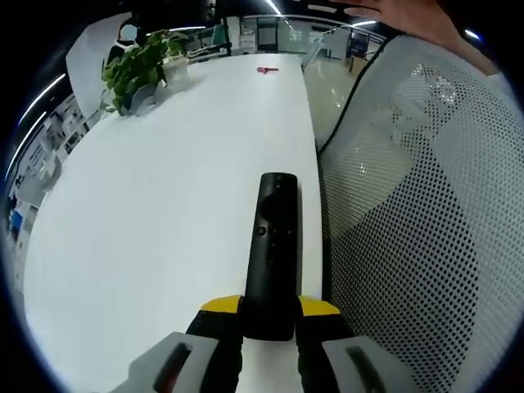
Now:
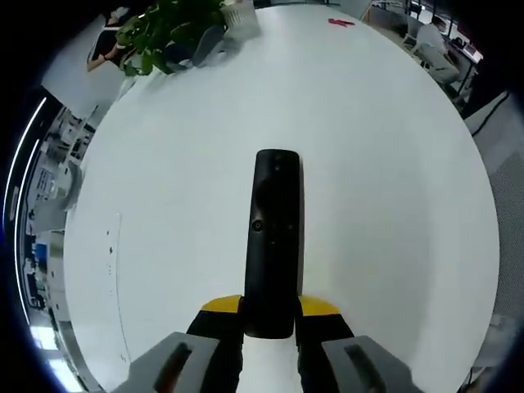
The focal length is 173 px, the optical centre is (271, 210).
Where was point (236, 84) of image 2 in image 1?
[132, 134]
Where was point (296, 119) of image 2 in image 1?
[129, 160]
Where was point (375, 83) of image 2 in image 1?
[201, 125]
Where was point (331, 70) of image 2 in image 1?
[181, 120]
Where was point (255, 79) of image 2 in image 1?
[140, 132]
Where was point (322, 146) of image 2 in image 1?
[125, 176]
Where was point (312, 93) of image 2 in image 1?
[150, 142]
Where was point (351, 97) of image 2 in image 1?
[167, 141]
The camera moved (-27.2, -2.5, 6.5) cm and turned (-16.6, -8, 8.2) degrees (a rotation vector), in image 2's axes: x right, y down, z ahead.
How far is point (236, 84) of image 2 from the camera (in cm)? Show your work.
Same point in image 1: (132, 134)
Lens distortion: too large to triangulate
Estimated depth ≈ 21.1 cm
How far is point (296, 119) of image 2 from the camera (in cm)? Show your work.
Same point in image 1: (129, 160)
Lens distortion: too large to triangulate
Estimated depth ≈ 16.9 cm
